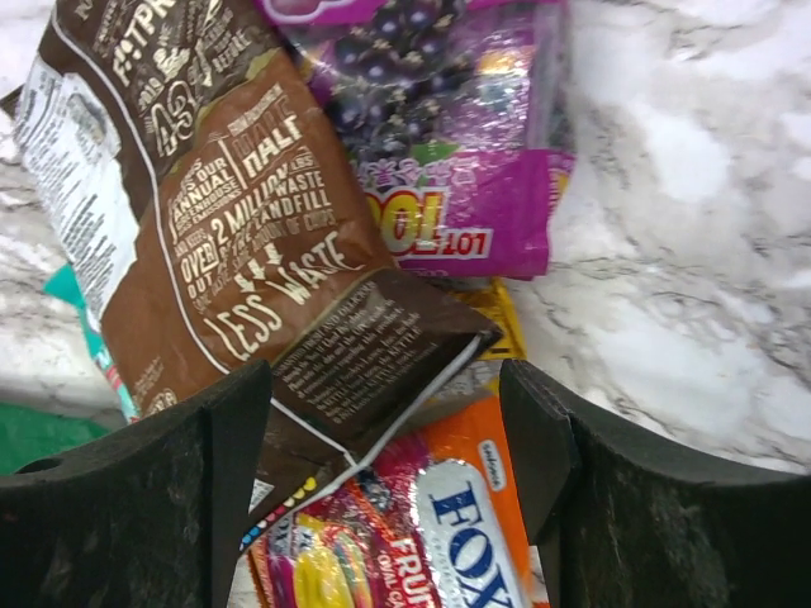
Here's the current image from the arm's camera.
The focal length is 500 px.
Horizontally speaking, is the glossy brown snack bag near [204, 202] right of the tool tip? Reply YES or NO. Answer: NO
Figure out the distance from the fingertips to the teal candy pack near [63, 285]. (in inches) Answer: 9.0 inches
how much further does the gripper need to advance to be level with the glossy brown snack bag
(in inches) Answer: 2.6 inches
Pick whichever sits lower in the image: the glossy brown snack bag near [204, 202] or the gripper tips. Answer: the gripper tips
